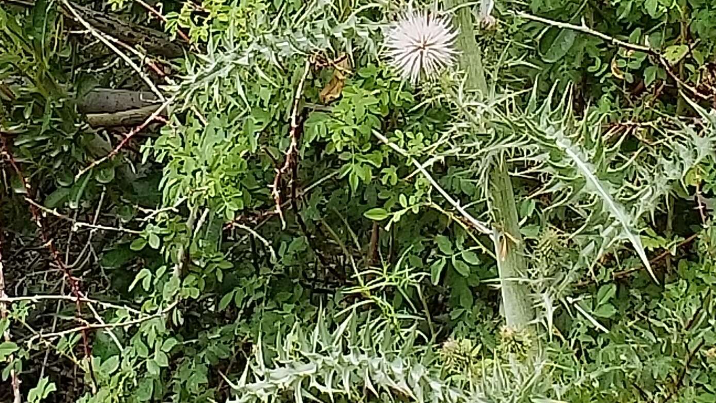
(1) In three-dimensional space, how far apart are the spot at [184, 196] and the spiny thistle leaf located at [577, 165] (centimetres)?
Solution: ~40.5 centimetres
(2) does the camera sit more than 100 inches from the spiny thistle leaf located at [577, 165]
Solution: No
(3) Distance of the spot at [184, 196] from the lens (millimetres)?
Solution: It's roughly 1371 millimetres from the lens.
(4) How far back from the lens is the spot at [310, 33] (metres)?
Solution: Approximately 1.083 metres.
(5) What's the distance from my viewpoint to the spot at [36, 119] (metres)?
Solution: 1.577 metres, roughly.
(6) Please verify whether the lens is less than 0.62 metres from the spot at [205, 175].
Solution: No
